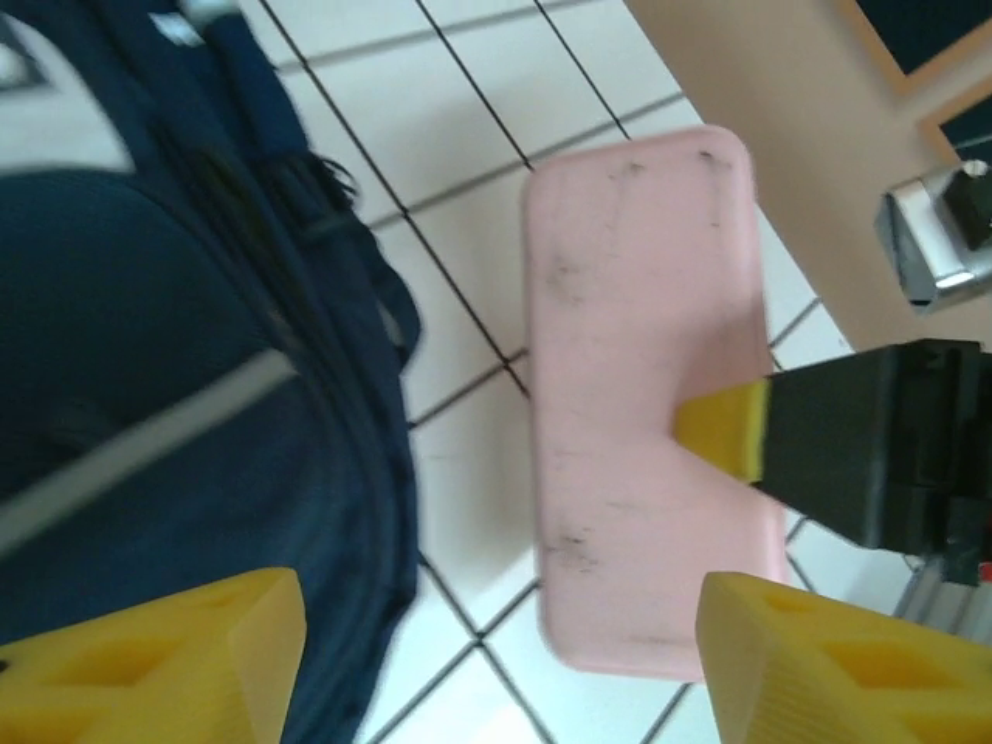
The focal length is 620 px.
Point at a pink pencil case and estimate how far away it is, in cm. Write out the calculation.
Position in the image: (642, 228)
Edges: (643, 141), (668, 677)
Apparent size = √((668 − 643)² + (677 − 141)²) = 537 px
Real size ≈ 20.2 cm
Depth = focal length × real size / apparent size = 620 × 20.2 / 537 = 23.3 cm
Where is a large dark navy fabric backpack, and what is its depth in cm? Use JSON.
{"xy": [211, 329], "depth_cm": 18.5}
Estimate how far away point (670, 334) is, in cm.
23.1
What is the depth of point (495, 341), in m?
0.341
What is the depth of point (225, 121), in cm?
23.8
